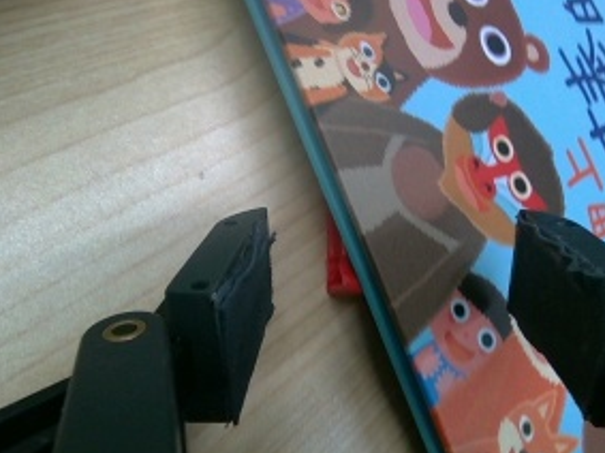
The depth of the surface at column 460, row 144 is 0.11 m.
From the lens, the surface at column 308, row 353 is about 0.11 m away.
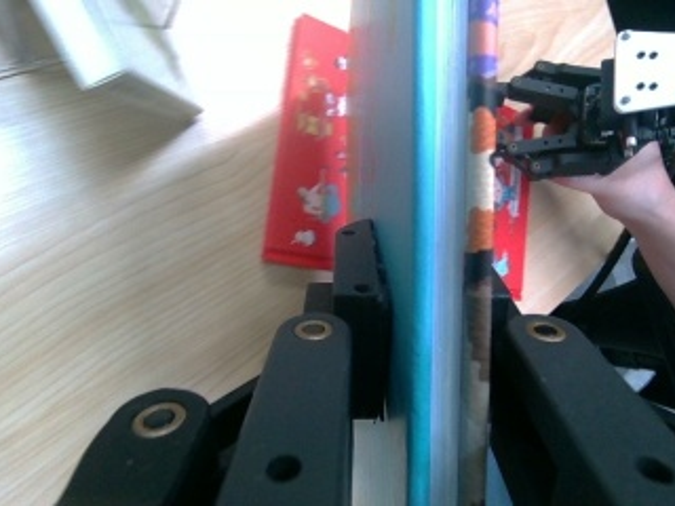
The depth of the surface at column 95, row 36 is 0.16 m.
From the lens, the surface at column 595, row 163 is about 0.32 m away.
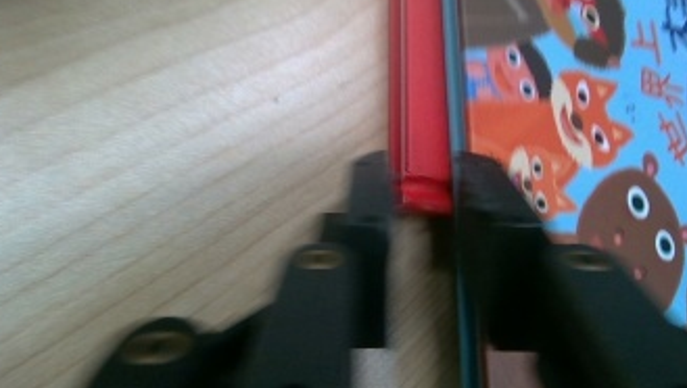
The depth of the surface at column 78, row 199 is 0.10 m.
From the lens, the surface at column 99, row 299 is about 0.10 m away.
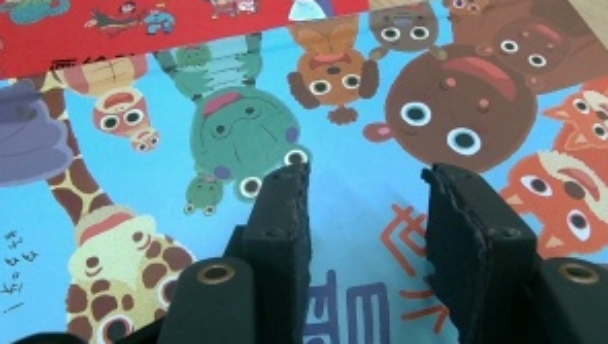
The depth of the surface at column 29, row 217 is 0.12 m.
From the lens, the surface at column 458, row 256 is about 0.08 m away.
